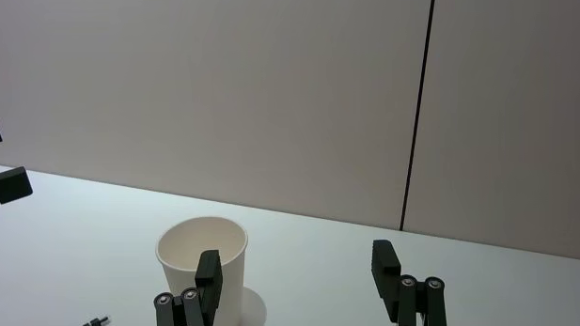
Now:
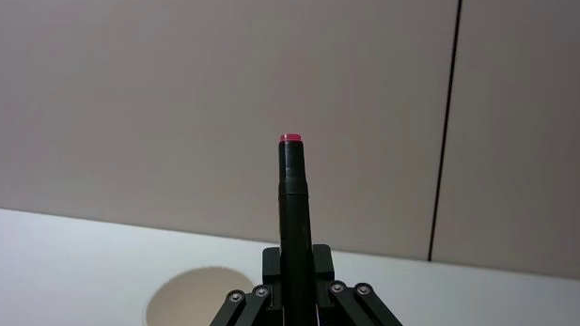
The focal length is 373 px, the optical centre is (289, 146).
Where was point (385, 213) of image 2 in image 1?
[364, 187]
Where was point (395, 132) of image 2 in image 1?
[374, 116]
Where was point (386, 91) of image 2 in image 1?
[368, 80]
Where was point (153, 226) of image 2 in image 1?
[163, 191]
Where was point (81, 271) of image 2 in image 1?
[101, 224]
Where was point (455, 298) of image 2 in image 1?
[418, 260]
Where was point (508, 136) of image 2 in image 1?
[470, 123]
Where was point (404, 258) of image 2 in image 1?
[380, 227]
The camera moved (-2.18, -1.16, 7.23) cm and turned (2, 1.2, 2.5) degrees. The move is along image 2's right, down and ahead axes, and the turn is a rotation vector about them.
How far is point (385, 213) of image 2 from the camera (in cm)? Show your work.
In image 1: (364, 187)
Lens distortion: small
With the camera's turn undone = (364, 187) rotated by (-2, -1.2, -2.5) degrees = (358, 197)
Shift in x = 358 - 385 = -27 px
Pixels from centre = 358 - 289 = 69 px
Depth = (focal length × move right - pixels from centre × move ahead) / shift = (373 × (-2.18) - 69 × 7.23) / (-27) = (-813.14 - 498.87) / (-27) = -1312.01 / (-27) = 48.6 cm
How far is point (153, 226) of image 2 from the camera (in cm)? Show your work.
In image 1: (163, 191)
Lens distortion: small
With the camera's turn undone = (163, 191) rotated by (-2, -1.2, -2.5) degrees = (156, 210)
Shift in y = 210 - 226 = -16 px
Pixels from centre = 210 - 146 = 64 px
Depth = (focal length × move down - pixels from centre × move ahead) / shift = (373 × (-1.16) - 64 × 7.23) / (-16) = (-432.68 - 462.72) / (-16) = -895.4 / (-16) = 56.0 cm
